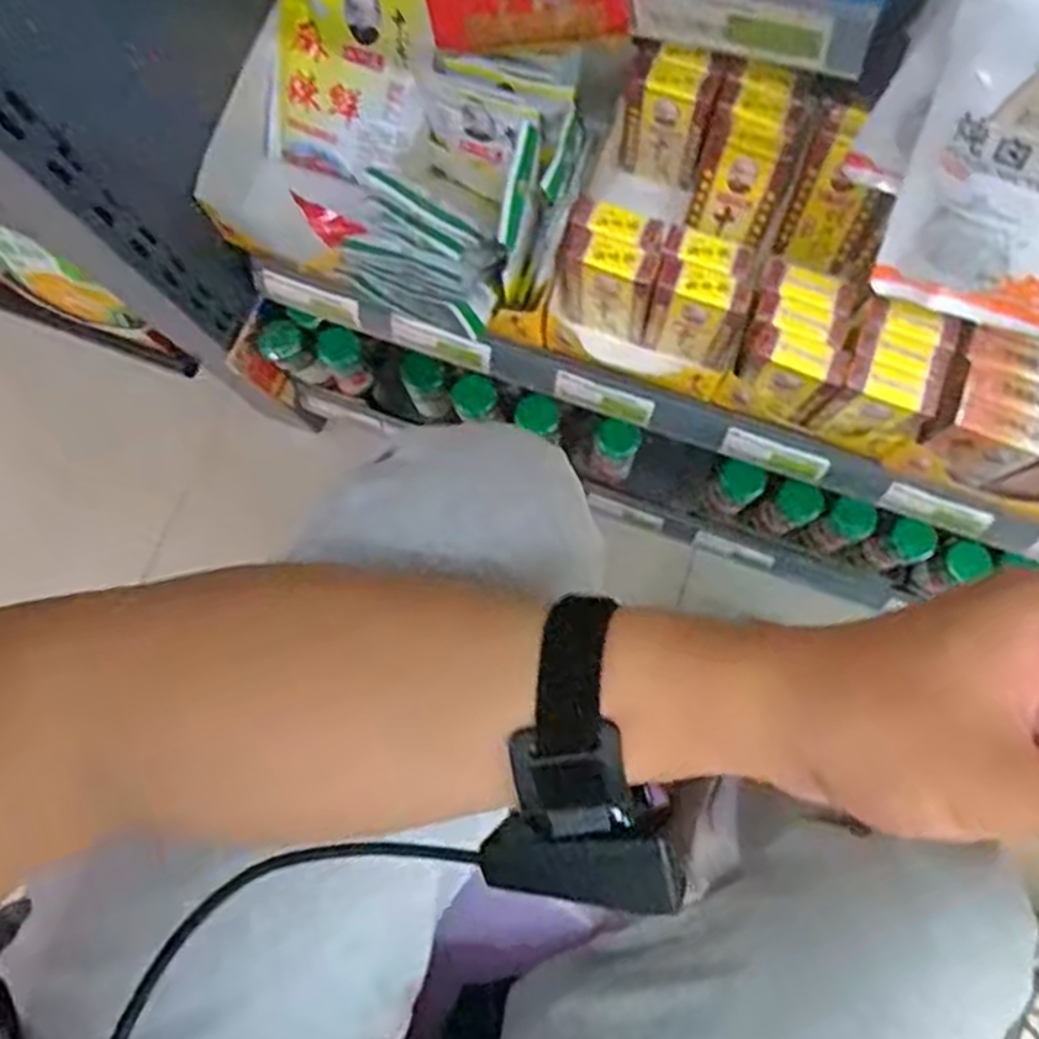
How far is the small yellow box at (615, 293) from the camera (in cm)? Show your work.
Endpoints: (616, 241), (595, 331)
Real span: about 6.5 cm
Span in pixels = sqrt((616 - 595)^2 + (331 - 241)^2) = 92 px
Focal length: about 890 px
Distance = focal length * real span / span in pixels = 890 * 6.5 / 92 = 62.9 cm
